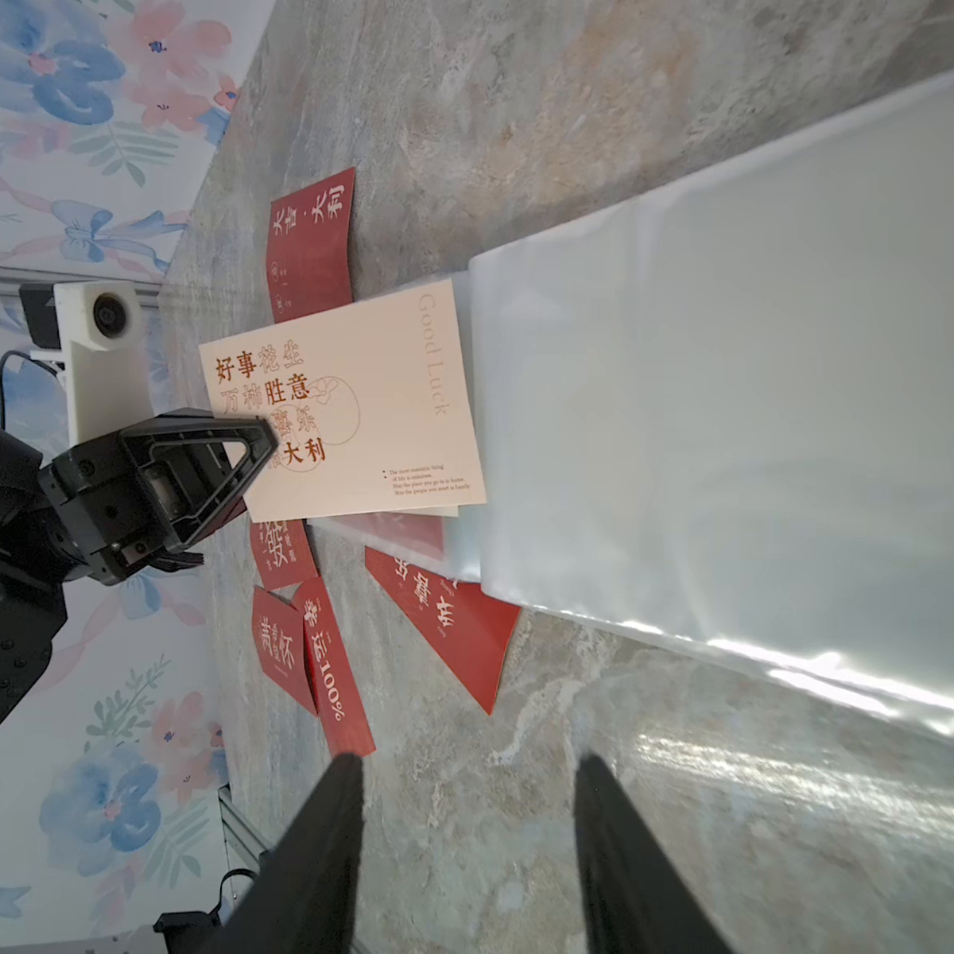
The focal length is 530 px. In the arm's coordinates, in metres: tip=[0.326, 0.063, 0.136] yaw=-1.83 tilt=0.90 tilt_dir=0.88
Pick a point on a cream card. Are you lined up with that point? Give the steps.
Cream card: pixel (354, 382)
Going straight down, the gripper lands at: (750, 618)
Offset right in the image ≈ -0.164 m
Offset up in the image ≈ 0.070 m
Image right, in the arm's axes = (cos(yaw), sin(yaw)) = (cos(-1.83), sin(-1.83)) = (-0.256, -0.967)
Image up, in the arm's axes = (-sin(yaw), cos(yaw)) = (0.967, -0.256)
Move = offset right · image right + offset up · image up = -0.164 · (-0.256, -0.967) + 0.070 · (0.967, -0.256) = (0.110, 0.141) m
Goal = tip + move = (0.326, 0.063) + (0.110, 0.141) = (0.436, 0.204) m
Distance to move = √(0.110² + 0.141²) = 0.179 m
Lined up (within 0.02 m)? 0.179 ≥ 0.02, so no
